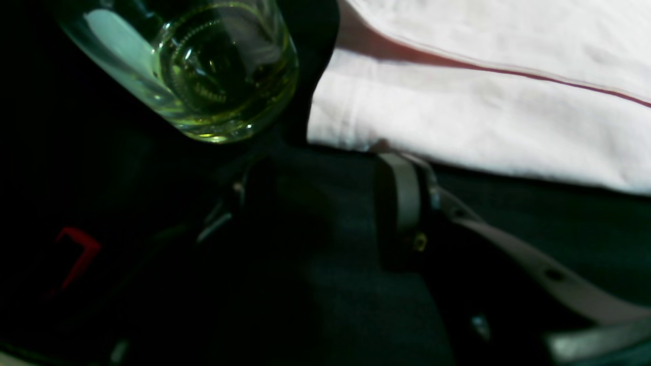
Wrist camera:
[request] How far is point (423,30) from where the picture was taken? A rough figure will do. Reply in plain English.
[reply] Maybe 17 cm.
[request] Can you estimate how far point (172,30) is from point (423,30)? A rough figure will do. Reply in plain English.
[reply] Around 15 cm, point to point.
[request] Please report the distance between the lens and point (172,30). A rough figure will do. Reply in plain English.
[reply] The depth is 16 cm.
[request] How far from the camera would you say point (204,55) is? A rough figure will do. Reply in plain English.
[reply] Somewhere near 17 cm.
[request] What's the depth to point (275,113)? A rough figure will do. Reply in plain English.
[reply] That's 18 cm.
